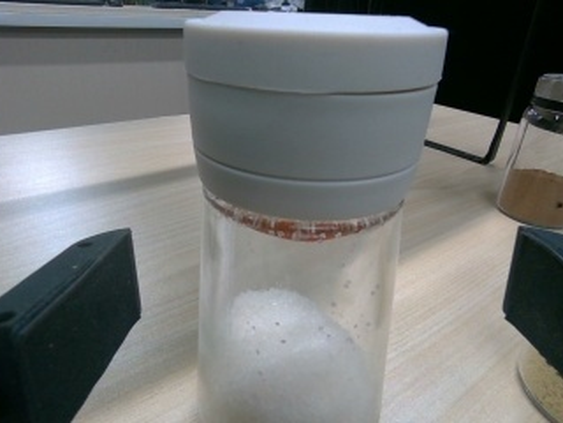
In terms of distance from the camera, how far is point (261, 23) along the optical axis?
6.6 centimetres

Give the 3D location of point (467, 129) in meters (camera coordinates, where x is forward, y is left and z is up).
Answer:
(0.546, -0.270, 0.119)

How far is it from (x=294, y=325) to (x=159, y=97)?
1.69 metres

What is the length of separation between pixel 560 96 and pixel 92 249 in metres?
0.31

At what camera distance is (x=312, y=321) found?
9.1cm

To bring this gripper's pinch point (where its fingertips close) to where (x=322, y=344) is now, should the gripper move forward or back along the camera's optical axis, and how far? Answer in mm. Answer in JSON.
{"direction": "back", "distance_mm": 20}

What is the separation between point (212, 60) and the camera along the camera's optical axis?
7.1 cm

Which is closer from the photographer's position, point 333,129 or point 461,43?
point 333,129

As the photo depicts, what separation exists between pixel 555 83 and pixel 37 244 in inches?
14.43

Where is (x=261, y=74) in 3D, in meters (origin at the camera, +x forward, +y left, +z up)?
(0.067, 0.004, 0.024)

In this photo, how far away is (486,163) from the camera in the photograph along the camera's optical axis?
41.4 centimetres

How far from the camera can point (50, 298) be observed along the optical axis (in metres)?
0.06

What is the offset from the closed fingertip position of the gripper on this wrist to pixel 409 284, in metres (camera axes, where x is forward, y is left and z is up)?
(0.112, -0.064, -0.036)

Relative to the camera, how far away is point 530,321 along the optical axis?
0.08 m

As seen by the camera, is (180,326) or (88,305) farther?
(180,326)

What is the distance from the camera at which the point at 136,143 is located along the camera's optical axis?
431mm

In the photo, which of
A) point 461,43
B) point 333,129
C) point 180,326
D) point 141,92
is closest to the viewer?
point 333,129

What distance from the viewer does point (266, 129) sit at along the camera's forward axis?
71 mm

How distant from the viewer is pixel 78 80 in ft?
4.71

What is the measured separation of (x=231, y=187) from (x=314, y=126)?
23 millimetres

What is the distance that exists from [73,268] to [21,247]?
214 millimetres

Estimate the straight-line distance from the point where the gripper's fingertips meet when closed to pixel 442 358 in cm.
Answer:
10.9

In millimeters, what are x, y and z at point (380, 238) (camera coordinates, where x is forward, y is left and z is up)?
(88, -23, -6)

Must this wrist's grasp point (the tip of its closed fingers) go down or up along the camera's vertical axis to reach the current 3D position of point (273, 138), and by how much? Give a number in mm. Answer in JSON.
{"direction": "up", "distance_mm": 21}

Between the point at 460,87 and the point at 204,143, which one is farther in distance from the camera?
the point at 460,87

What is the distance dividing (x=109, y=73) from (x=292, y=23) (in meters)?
1.64

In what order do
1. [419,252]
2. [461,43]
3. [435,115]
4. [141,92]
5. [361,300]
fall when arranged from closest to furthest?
[361,300], [419,252], [435,115], [461,43], [141,92]
